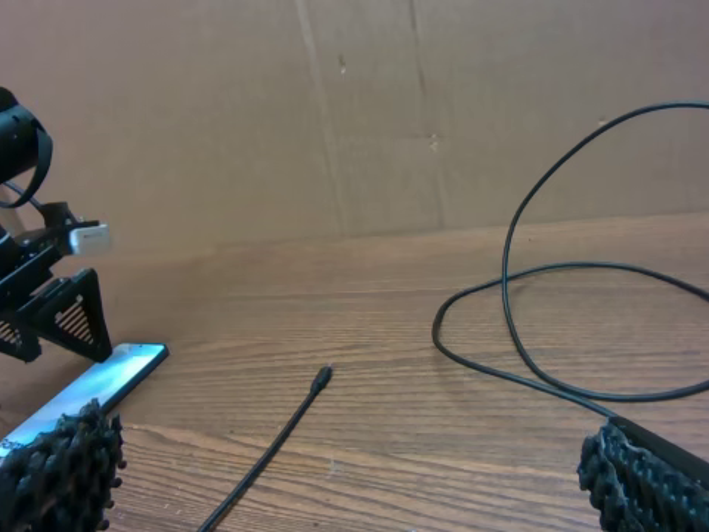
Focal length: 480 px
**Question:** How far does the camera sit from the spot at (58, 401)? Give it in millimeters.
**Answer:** 461

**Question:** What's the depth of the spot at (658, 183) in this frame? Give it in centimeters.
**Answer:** 53.3

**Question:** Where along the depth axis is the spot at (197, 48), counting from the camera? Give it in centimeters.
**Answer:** 65.6

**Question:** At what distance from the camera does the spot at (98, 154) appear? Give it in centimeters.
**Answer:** 79.9

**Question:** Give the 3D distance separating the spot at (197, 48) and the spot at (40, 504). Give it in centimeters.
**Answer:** 69.3

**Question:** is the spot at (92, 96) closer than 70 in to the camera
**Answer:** Yes.

